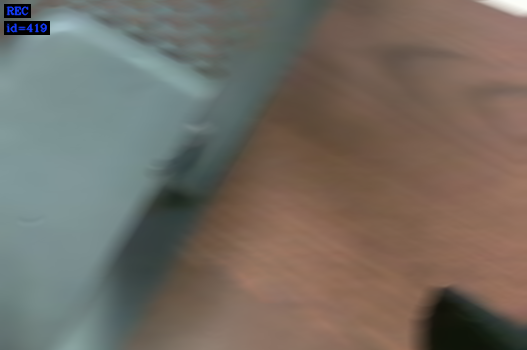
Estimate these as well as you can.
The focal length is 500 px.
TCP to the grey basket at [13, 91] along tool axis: 358 mm
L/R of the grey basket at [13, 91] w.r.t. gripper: Left
